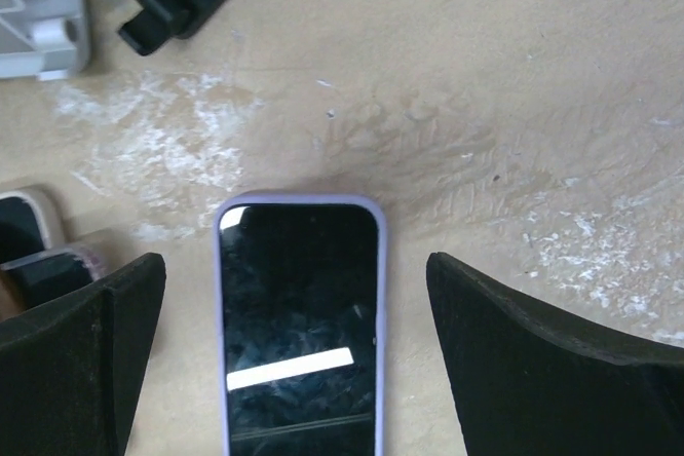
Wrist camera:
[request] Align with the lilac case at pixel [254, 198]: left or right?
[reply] Going by the photo, left.
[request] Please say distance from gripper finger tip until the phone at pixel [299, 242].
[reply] About 4.3 cm.
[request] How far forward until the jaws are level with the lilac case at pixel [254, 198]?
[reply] Estimated 4.5 cm.
